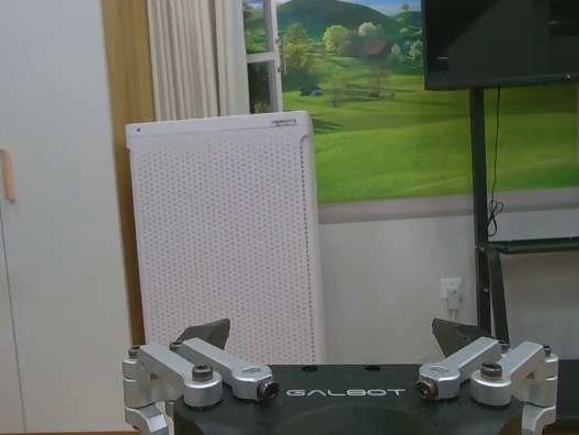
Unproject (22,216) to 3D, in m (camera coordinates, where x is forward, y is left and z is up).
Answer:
(1.349, 0.814, 0.001)

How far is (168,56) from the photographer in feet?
5.273

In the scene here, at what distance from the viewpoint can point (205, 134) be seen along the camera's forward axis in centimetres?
125.6

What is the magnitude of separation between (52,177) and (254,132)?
0.633 meters

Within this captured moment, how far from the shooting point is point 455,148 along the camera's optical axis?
1.689 meters

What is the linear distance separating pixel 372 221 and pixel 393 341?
0.514 m

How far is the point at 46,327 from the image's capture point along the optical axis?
54.23 inches

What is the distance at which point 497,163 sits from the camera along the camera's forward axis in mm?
1679

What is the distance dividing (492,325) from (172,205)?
126.1cm

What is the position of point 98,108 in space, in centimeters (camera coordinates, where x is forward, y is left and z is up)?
(129.8, 56.1, 32.0)

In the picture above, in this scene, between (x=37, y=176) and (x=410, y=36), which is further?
(x=410, y=36)

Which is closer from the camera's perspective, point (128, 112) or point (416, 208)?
point (128, 112)

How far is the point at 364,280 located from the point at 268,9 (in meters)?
1.147

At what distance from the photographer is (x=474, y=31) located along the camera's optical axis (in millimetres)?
1410

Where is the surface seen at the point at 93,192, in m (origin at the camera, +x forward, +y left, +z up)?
(1.322, 0.586, 0.073)

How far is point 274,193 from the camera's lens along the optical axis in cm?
125.0

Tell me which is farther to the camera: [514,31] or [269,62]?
[269,62]

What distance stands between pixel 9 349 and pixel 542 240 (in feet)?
6.212

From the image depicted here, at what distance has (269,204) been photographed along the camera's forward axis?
49.42 inches

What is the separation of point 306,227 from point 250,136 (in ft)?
0.999

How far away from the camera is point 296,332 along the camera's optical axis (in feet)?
4.197
